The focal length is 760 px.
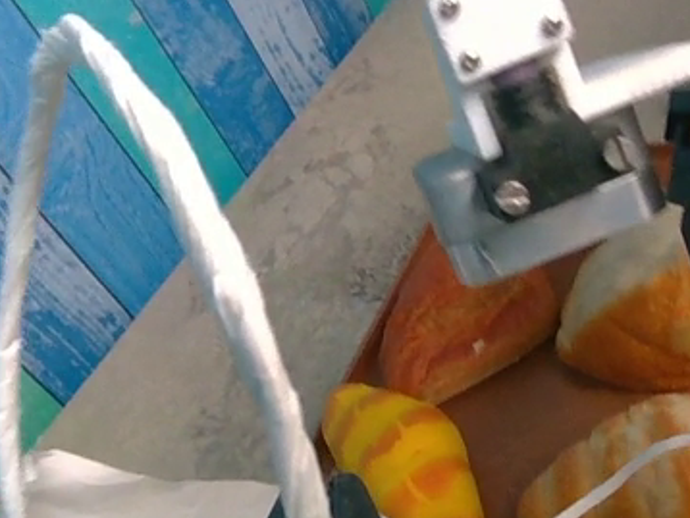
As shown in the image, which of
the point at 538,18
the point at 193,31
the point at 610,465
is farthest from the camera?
the point at 193,31

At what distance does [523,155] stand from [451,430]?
11.08 inches

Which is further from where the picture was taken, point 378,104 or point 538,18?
point 378,104

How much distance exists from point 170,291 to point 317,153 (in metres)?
0.19

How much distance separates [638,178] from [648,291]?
25.3 cm

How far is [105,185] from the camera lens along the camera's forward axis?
2.072 feet

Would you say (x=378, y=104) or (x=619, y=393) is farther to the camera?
(x=378, y=104)

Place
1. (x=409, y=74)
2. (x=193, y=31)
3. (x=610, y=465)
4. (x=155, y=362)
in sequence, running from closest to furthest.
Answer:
(x=610, y=465)
(x=155, y=362)
(x=193, y=31)
(x=409, y=74)

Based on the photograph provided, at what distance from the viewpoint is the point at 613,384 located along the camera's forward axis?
392 millimetres

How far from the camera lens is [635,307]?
366 millimetres

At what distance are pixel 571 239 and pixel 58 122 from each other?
547mm

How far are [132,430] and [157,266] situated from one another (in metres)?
0.18

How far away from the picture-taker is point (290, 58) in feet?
2.61

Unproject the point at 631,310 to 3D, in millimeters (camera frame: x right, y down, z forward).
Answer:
(138, 25, 368)

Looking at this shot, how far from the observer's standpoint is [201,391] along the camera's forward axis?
0.53 m

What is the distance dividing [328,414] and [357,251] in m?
0.18

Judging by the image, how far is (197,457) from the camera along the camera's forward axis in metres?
0.49

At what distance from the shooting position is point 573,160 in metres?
0.13

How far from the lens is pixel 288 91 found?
0.80m

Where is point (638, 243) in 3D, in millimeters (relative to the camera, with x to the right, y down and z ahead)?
(147, -8, 382)

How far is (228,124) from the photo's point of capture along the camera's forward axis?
0.73 meters

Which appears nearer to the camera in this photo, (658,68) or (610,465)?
(658,68)

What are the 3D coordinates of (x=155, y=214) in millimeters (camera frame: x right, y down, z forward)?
(-171, -40, 671)
